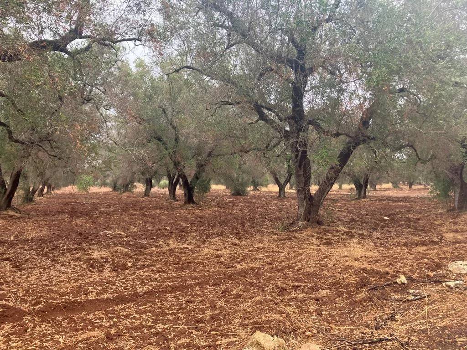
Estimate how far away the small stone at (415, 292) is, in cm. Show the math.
Edge pixels: (408, 291), (422, 293)
Real size ~ 22.2 cm
Size in pixels = sqrt((422 - 408)**2 + (293 - 291)**2) = 14 px
Focal length ~ 320 px
Distance = focal length * real size / size in pixels = 320 * 22.2 / 14 = 507.4 cm
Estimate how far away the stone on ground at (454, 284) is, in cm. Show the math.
Edge pixels: (443, 285), (464, 283)
Real size ~ 34.0 cm
Size in pixels = sqrt((464 - 443)**2 + (285 - 283)**2) = 21 px
Distance = focal length * real size / size in pixels = 320 * 34.0 / 21 = 518.1 cm
